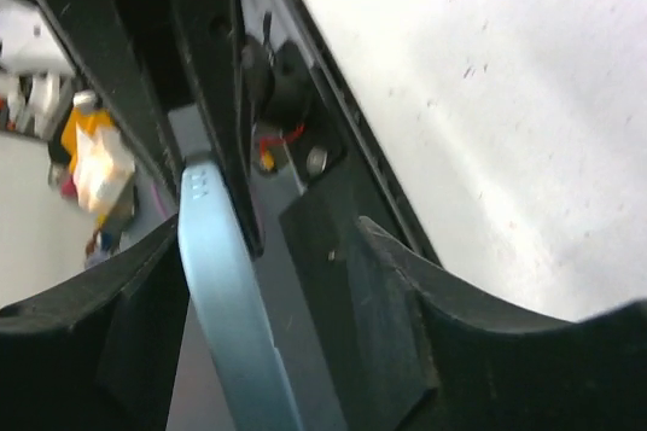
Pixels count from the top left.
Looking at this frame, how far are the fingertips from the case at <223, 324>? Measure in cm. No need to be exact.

6 centimeters, roughly.

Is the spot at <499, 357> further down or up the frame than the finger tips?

The spot at <499, 357> is further down in the frame.

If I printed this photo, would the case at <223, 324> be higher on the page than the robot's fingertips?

No.

